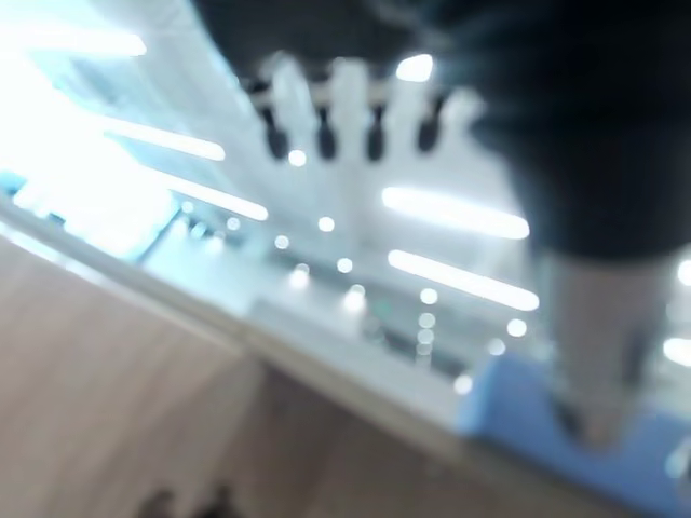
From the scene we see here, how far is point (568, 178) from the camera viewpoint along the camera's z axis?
0.06 m

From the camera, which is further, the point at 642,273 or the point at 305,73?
the point at 305,73

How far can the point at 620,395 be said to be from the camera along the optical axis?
0.293 feet

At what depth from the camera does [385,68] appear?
90mm

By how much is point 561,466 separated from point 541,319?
0.277 ft

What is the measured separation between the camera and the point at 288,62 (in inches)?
3.52

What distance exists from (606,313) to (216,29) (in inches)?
4.30

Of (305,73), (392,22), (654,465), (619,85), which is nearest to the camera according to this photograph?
(619,85)

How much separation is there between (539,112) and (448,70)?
15mm

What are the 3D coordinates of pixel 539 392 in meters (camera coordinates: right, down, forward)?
(0.078, 0.048, 0.142)

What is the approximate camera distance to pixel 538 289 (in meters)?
0.08

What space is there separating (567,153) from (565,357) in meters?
0.06

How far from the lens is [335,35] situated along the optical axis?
0.252ft

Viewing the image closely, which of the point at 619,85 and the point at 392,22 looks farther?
the point at 392,22

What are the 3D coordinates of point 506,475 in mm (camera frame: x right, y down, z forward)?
(60, 77, 132)

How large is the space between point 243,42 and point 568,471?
0.572ft

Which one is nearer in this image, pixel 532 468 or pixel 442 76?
pixel 442 76

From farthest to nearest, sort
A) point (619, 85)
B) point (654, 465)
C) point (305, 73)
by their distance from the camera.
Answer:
point (654, 465) > point (305, 73) > point (619, 85)

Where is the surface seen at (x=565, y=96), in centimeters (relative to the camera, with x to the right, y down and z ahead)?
(3.0, -2.6, 4.8)

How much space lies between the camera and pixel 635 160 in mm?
50

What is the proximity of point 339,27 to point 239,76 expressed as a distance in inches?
1.23

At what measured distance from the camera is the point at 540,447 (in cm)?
13.1

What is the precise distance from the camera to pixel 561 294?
0.07 metres
